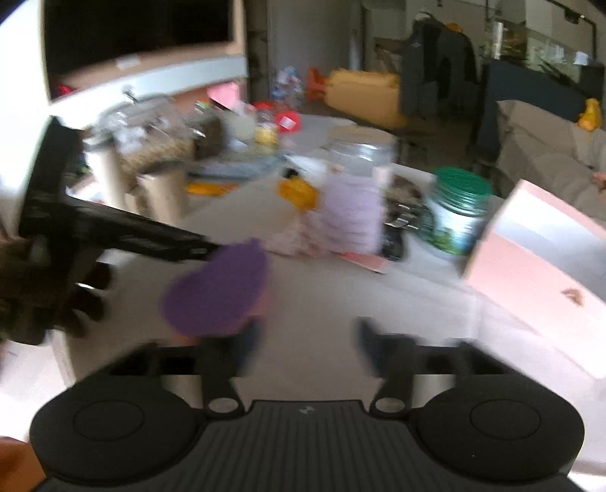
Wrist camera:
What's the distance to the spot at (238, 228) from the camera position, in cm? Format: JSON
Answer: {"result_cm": 33.2}
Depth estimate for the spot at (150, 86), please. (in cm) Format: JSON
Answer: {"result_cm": 140.2}
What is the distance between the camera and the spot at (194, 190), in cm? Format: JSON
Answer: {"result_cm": 64.7}
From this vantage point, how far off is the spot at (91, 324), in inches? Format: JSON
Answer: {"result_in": 8.3}
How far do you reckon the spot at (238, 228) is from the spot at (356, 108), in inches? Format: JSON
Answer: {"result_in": 69.2}
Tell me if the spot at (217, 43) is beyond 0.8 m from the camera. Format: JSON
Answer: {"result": true}
